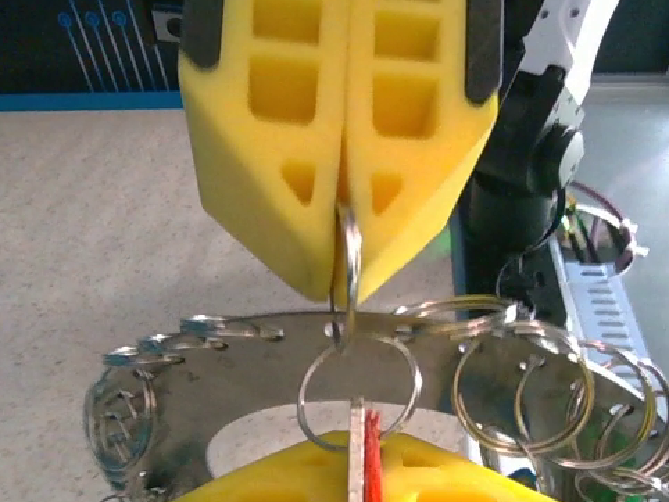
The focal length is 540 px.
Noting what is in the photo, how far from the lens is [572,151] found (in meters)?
0.351

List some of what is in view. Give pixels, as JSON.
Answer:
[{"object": "keyring", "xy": [231, 329]}, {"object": "small ring", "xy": [349, 243]}]

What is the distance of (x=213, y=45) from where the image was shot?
81mm

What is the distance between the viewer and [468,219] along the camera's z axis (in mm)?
439

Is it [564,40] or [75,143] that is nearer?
[564,40]

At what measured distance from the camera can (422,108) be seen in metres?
0.088

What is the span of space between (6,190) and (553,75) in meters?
0.543

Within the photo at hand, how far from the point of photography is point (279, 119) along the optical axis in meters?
0.090

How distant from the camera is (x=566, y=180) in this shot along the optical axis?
1.188 ft

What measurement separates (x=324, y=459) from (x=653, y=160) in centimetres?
56.6

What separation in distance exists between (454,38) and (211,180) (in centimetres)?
4.6

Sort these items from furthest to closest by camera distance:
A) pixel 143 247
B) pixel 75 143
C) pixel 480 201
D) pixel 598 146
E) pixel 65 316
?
pixel 75 143
pixel 598 146
pixel 143 247
pixel 65 316
pixel 480 201

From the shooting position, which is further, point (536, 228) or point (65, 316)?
point (65, 316)

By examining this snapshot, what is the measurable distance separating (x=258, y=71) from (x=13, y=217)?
0.551 m

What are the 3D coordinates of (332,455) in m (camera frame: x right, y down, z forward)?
(0.000, 0.031, 0.081)

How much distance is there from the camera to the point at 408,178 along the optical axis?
0.081m

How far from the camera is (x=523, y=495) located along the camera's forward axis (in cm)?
6.7

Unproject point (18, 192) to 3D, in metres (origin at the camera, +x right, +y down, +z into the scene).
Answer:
(-0.329, -0.061, 0.576)
